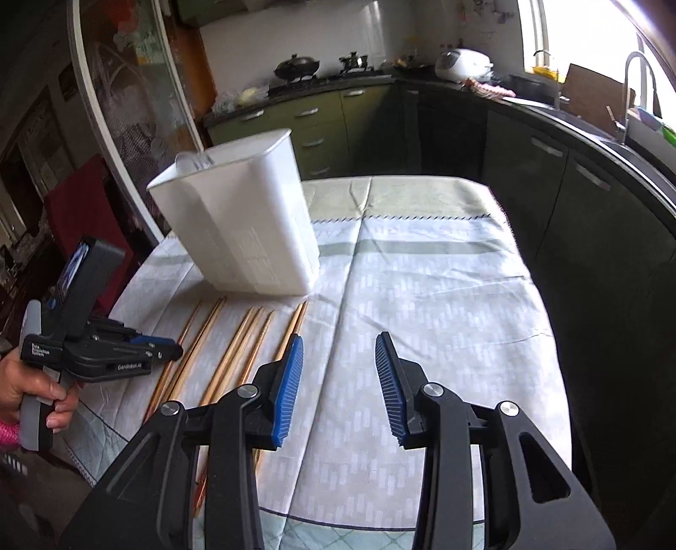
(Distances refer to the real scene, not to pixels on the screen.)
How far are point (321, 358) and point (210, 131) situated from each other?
5.657 ft

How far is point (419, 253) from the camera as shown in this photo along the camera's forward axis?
0.954 feet

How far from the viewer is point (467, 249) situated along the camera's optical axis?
282 mm

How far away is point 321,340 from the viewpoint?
0.780ft

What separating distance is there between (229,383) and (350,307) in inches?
5.54

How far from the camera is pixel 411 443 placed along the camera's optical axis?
0.07 meters

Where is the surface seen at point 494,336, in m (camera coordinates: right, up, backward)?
(0.146, -0.053, -0.203)

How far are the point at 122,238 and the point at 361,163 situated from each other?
5.217ft

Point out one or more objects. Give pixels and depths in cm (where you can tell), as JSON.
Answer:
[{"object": "holder", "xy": [241, 229], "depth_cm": 21.4}, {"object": "chopsticks", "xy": [236, 347], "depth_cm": 24.7}, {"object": "glass door", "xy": [126, 106]}]

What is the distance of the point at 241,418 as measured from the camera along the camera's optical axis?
0.215 ft

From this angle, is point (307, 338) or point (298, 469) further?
point (307, 338)

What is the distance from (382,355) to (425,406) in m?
0.04

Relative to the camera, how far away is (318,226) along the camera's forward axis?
36.1cm

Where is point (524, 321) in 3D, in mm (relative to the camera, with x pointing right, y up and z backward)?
(184, -41, -204)

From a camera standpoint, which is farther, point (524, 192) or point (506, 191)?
point (506, 191)

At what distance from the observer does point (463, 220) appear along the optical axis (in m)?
0.32

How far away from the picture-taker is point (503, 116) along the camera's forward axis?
628 millimetres
